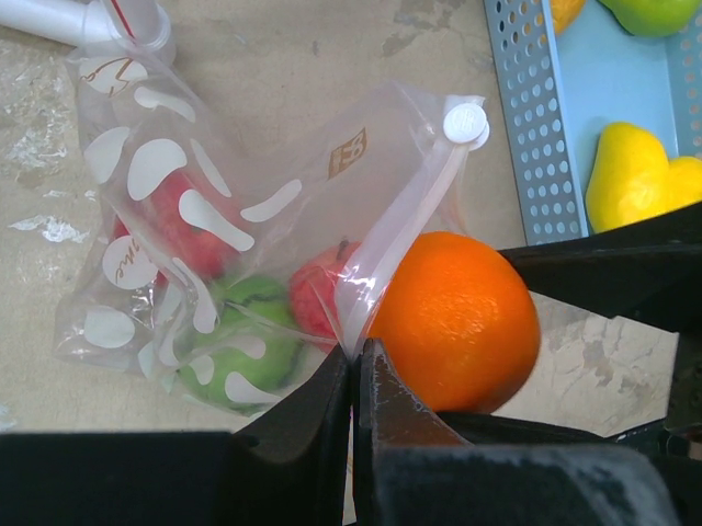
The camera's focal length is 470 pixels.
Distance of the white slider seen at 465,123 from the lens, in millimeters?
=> The white slider seen at 465,123 sits about 152 millimeters away.
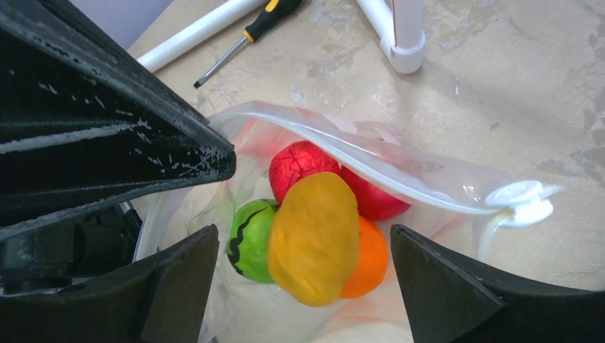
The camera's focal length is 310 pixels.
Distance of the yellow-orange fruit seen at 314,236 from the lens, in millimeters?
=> The yellow-orange fruit seen at 314,236 sits about 199 millimeters away.
